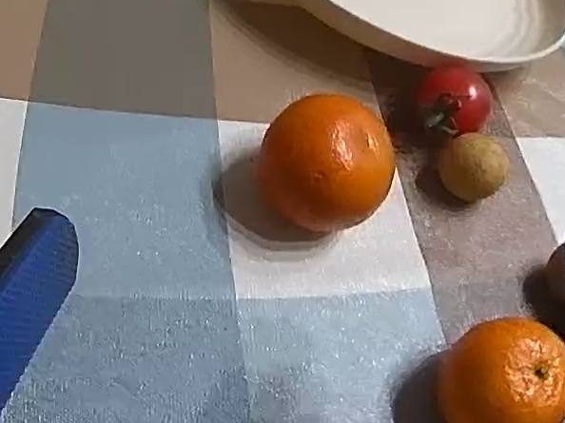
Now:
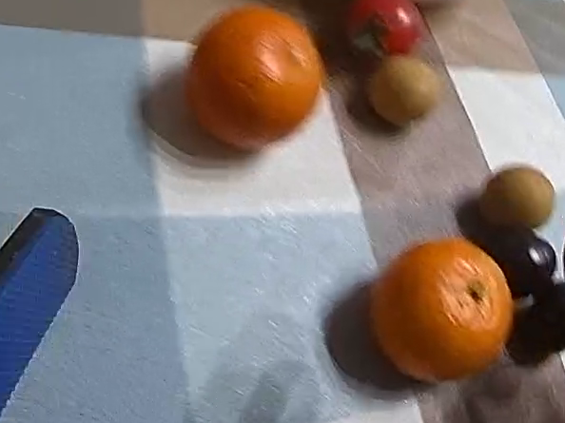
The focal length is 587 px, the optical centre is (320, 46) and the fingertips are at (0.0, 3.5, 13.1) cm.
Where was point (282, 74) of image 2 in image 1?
[356, 162]
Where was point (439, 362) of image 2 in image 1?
out of view
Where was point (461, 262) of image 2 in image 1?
[527, 341]
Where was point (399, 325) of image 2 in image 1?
[464, 400]
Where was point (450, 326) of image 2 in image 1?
[514, 403]
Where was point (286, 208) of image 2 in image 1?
[358, 287]
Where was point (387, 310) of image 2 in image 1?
[453, 386]
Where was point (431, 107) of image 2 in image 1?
[500, 183]
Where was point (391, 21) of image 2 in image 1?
[461, 98]
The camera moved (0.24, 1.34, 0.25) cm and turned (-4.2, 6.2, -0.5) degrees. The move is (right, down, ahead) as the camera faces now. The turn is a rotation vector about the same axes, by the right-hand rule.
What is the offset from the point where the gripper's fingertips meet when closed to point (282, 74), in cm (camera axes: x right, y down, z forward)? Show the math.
In image 1: (356, 162)
Lens distortion: small
With the camera's turn undone = (356, 162) rotated by (4.2, -6.2, 0.5) degrees = (292, 118)
Disparity in y = 118 − 74 = 44 px
Pixels from centre = 118 − 46 = 72 px
Depth = (focal length × move down − pixels from centre × move ahead) ÷ disparity = (587 × 1.34 − 72 × 0.25) ÷ 44 = (786.58 − 18) ÷ 44 = 768.58 ÷ 44 = 17.5 cm
Right of the camera = (x − centre x) × depth ÷ focal length = (282 − 320) × 17.5 ÷ 587 = -1.1 cm
Down from the camera = (y − centre y) × depth ÷ focal length = (74 − 46) × 17.5 ÷ 587 = 0.8 cm
Offset = (right, down, depth) − fingertips = (-1.1, 0.8, 17.5) − (0.0, 3.5, 13.1) = (-1.1, -2.7, 4.4) cm
Is that point where the fingertips would close? no
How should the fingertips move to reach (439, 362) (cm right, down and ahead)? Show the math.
In image 1: out of view, so can't triangulate
Depth ≈ 14.0 cm
Right of the camera ≈ 3.2 cm
Down from the camera ≈ 8.6 cm
Offset = (right, down, depth) − fingertips = (3.2, 8.6, 14.0) − (0.0, 3.5, 13.1) = (3.2, 5.1, 0.9) cm
Is that point where the fingertips would close? no
